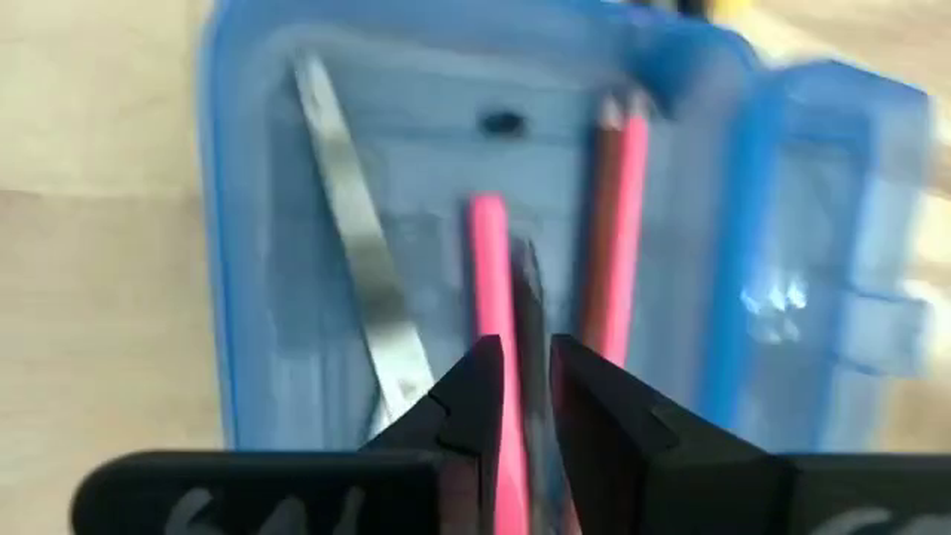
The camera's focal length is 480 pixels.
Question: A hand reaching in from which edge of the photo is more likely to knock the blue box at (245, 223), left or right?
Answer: left

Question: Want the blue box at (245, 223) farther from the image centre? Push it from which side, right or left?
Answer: right

